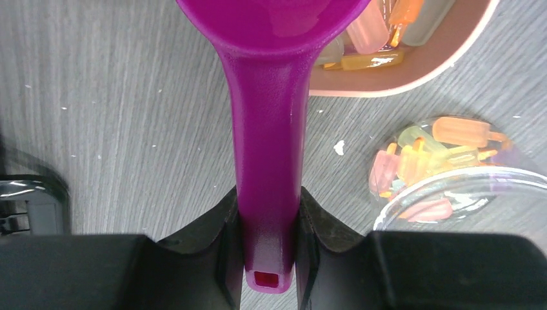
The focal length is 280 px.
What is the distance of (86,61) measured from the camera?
17.7 cm

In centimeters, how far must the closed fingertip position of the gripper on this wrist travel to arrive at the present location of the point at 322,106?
5.8

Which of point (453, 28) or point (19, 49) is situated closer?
point (453, 28)

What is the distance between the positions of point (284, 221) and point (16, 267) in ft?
0.267

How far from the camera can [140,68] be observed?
17.3 centimetres

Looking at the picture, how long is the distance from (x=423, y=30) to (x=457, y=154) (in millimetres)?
70

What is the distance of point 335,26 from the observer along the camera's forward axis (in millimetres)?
69

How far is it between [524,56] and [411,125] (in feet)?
0.188

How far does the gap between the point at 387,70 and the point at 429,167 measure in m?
0.070

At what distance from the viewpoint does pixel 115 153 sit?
0.702 ft

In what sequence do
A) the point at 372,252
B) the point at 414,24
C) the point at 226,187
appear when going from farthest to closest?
the point at 226,187, the point at 414,24, the point at 372,252

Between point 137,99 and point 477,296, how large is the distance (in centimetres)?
19.9

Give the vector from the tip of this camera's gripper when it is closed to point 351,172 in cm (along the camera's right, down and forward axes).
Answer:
(5.4, -0.7, 3.4)

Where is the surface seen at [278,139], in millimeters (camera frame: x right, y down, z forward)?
(2, -5, 89)

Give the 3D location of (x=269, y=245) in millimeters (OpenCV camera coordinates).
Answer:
(-2, 35, 110)

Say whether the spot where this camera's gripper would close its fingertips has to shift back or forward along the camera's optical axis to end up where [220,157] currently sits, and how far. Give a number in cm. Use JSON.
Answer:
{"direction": "forward", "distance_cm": 4.8}

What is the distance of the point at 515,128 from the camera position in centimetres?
14.9

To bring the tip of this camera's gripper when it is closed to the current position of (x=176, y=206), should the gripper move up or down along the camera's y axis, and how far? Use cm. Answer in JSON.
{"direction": "down", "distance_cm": 2.3}

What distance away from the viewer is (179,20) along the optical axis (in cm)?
15.3

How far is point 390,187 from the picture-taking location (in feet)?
0.586

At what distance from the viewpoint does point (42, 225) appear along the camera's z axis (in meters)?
0.246

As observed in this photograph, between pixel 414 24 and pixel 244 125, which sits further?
pixel 414 24

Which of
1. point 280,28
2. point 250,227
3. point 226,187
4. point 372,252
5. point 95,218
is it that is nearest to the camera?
point 372,252

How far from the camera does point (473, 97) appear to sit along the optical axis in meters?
0.145

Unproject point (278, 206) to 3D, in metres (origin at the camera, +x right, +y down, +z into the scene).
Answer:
(0.002, 0.018, 0.102)

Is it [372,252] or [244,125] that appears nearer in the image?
[372,252]
